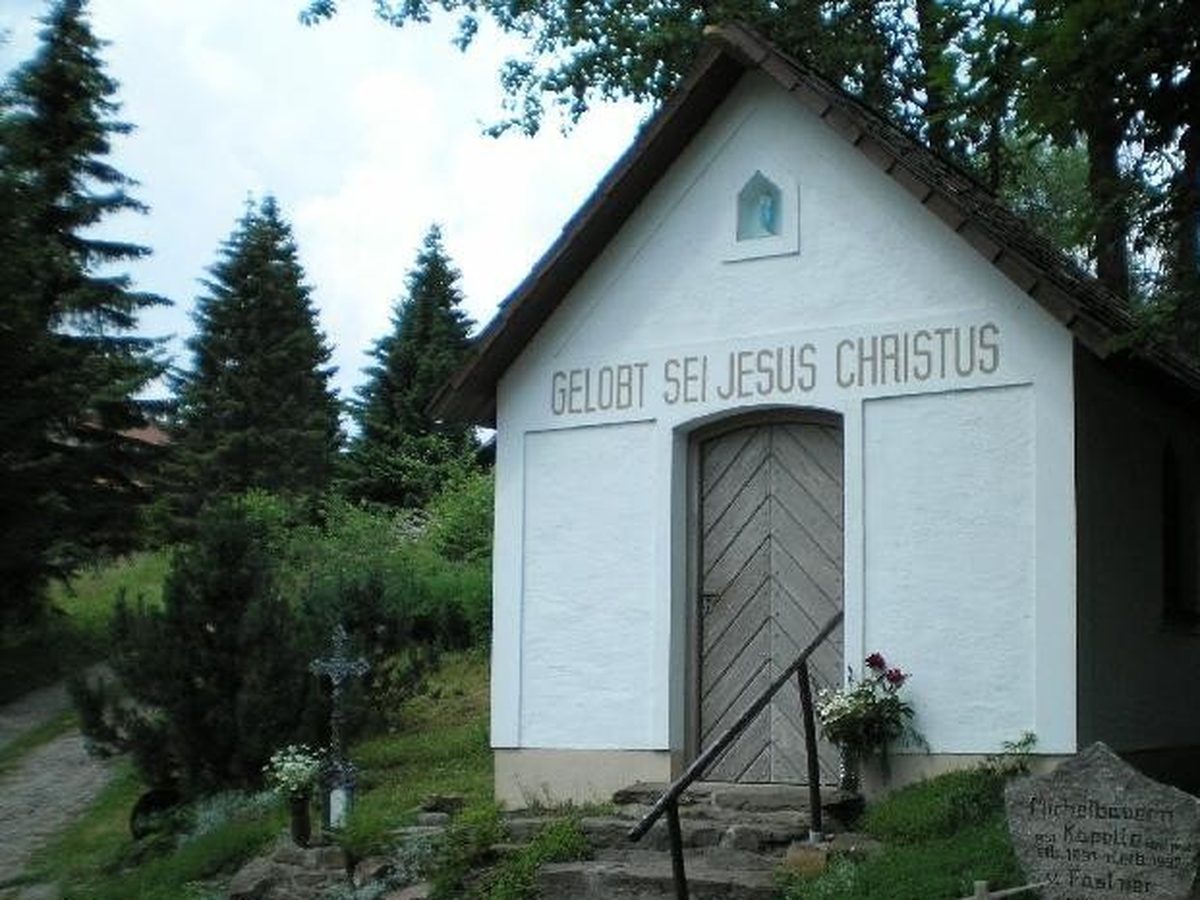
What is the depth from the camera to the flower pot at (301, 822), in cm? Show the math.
Edges: (301, 790), (301, 847)
Real size across the view ≈ 38.6 cm
Apparent size = 847 - 790 = 57 px
Focal length ≈ 1460 px
Depth = focal length · real size / apparent size = 1460 · 38.6 / 57 = 988.7 cm
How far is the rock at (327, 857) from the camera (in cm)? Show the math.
Edges: (303, 862), (346, 862)
Real size across the view ≈ 28.0 cm
Apparent size = 346 - 303 = 43 px
Depth = focal length · real size / apparent size = 1460 · 28.0 / 43 = 950.7 cm
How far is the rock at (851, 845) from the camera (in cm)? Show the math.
Edges: (826, 843), (883, 848)
Real size across the view ≈ 31.8 cm
Apparent size = √((883 - 826)² + (848 - 843)²) = 57 px
Depth = focal length · real size / apparent size = 1460 · 31.8 / 57 = 814.5 cm
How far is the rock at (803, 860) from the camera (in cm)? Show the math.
Edges: (782, 858), (828, 858)
Real size across the view ≈ 25.0 cm
Apparent size = 828 - 782 = 46 px
Depth = focal length · real size / apparent size = 1460 · 25.0 / 46 = 793.5 cm
